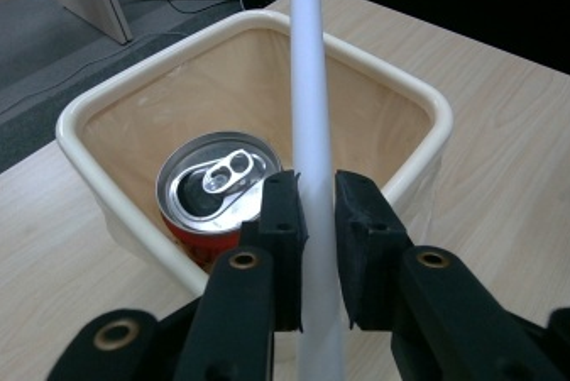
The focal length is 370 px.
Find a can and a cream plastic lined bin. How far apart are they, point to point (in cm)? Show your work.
Can: pixel (217, 170), depth ≈ 15.9 cm
Cream plastic lined bin: pixel (208, 87), depth ≈ 24.8 cm
Gap in the image plane ≈ 6.2 cm
Depth gap = 24.8 - 15.9 = 8.9 cm
Total distance = √(gap in the image plane² + depth gap²) = √(6.2² + 8.9²) = 10.8 cm
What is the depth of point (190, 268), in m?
0.14
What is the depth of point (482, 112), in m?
0.39
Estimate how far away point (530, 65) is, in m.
0.42
